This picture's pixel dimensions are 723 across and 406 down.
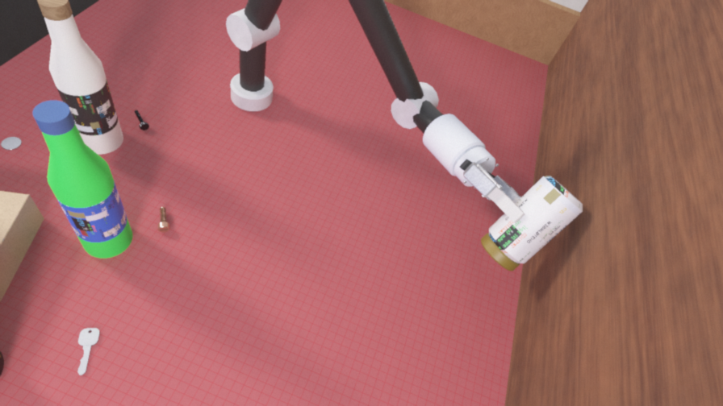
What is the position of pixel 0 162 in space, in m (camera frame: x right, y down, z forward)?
(-0.508, -0.057, 0.642)

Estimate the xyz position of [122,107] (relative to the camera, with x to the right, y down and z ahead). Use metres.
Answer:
(-0.391, -0.156, 0.745)

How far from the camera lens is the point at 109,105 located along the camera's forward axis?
639mm

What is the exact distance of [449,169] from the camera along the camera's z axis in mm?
668

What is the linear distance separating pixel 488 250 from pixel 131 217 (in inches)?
19.29

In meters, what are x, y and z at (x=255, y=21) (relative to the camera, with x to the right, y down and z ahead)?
(-0.155, -0.266, 0.666)

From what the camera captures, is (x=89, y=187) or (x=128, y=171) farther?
(x=128, y=171)

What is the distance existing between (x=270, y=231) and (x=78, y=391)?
29.5 centimetres

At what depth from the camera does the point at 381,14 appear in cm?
60.9

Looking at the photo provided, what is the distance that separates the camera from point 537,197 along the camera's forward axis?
567 mm

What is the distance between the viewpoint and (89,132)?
0.647m

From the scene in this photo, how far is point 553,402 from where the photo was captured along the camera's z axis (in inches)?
18.98

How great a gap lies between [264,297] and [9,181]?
0.388 meters

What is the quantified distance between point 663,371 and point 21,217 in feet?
2.247

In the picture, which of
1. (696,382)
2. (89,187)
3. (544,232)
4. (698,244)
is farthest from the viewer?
(544,232)

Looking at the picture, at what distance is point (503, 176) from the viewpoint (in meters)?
0.838

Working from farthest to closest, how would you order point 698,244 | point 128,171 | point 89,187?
point 128,171 → point 89,187 → point 698,244

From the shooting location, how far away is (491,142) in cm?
88.6

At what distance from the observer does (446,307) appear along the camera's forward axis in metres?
0.656

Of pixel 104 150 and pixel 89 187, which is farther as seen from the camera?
pixel 104 150

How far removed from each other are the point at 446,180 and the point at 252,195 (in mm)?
334

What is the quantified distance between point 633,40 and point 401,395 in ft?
1.942
